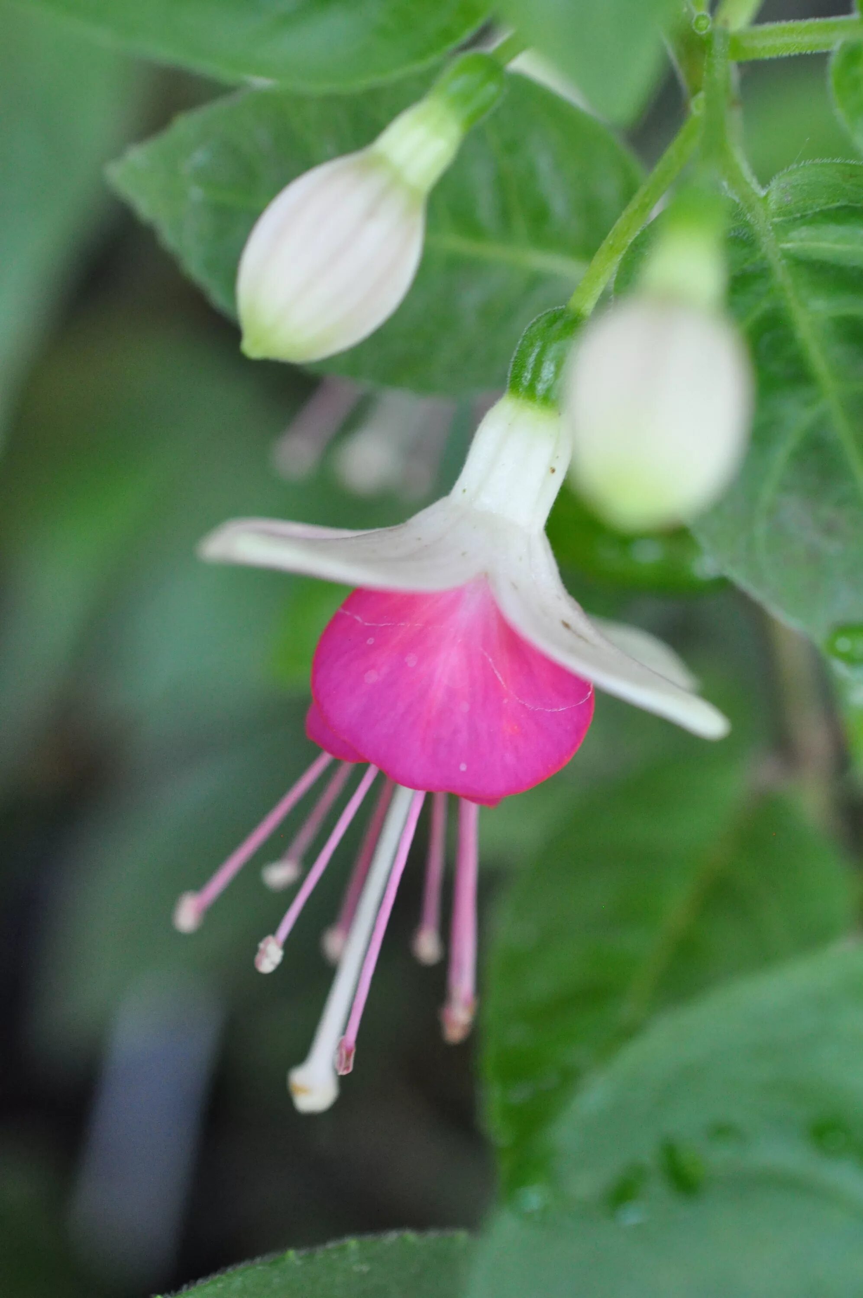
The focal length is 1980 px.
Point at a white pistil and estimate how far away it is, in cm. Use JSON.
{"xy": [337, 1007], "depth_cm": 14.5}
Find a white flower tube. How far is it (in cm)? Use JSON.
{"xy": [353, 227], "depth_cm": 13.2}
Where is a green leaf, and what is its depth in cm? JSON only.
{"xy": [472, 216], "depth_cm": 17.8}
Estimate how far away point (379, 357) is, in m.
0.177
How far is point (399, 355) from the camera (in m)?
0.178
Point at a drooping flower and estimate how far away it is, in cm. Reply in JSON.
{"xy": [442, 696], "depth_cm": 13.2}
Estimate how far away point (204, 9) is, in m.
0.126
